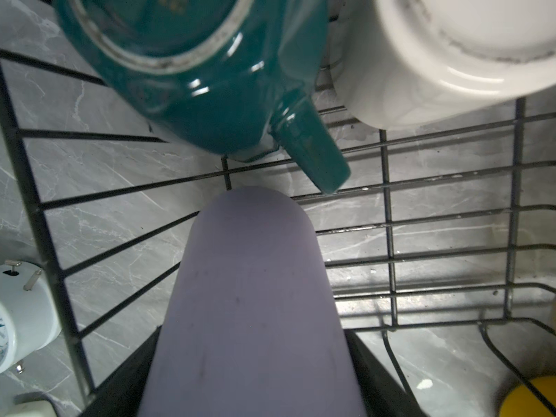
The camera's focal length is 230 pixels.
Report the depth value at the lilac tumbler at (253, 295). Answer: 73 mm
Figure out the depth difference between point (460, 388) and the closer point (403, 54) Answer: 137 mm
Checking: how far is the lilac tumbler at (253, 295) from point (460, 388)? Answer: 248 mm
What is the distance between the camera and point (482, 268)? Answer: 197 mm
